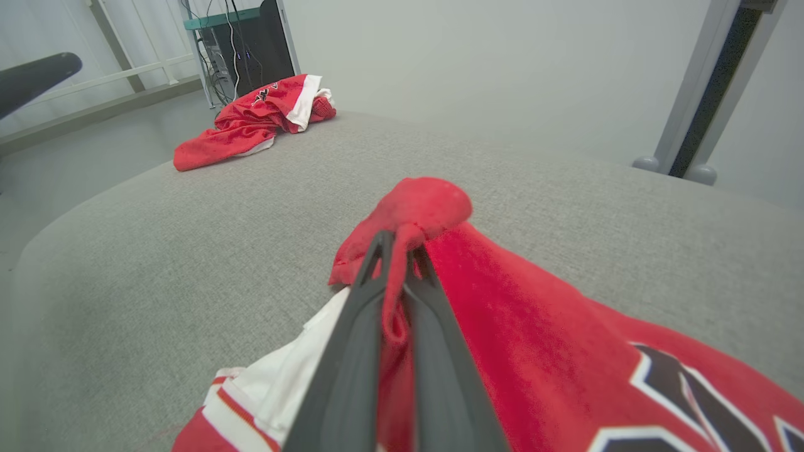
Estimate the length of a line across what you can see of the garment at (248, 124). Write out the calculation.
True span ≈ 23.7 cm
Edge pixels: (173, 160), (326, 88)
Span in pixels = √((326 − 173)² + (160 − 88)²) = 169 px
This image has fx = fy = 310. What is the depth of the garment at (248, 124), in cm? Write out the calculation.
Depth = focal length × true span ÷ span in pixels = 310 × 23.7 ÷ 169 = 43.5 cm
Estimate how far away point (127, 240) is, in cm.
28.4
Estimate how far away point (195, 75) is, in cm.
259.8
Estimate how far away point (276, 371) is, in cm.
14.4
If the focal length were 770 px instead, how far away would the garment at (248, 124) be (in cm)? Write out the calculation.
Depth = focal length × true span ÷ span in pixels = 770 × 23.7 ÷ 169 = 108.0 cm
